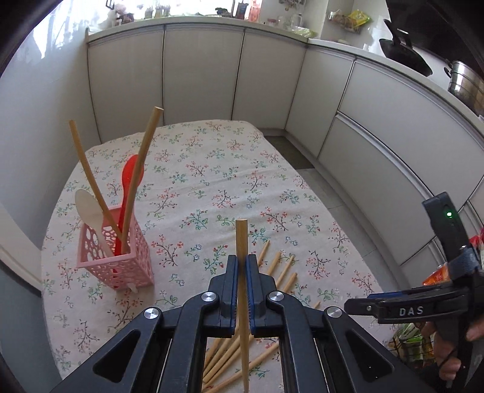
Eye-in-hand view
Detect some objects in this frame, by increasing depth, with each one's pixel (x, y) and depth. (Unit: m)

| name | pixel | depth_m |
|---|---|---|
| white spoon | [89, 209] | 0.164 |
| pink plastic basket | [134, 267] | 0.182 |
| red spoon | [128, 168] | 0.183 |
| dark floor mat | [296, 159] | 1.126 |

